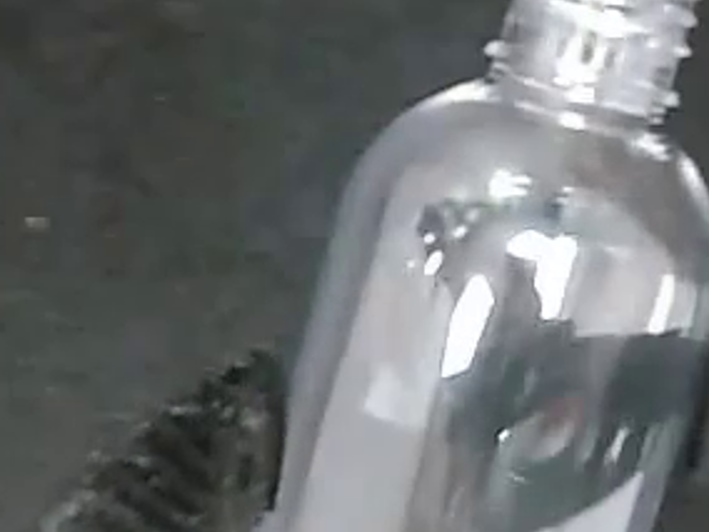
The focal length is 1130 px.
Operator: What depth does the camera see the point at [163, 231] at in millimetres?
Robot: 146 mm
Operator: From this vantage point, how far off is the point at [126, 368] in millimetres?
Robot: 154 mm
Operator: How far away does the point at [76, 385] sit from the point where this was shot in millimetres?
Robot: 155 mm
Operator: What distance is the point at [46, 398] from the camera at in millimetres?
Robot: 155 mm
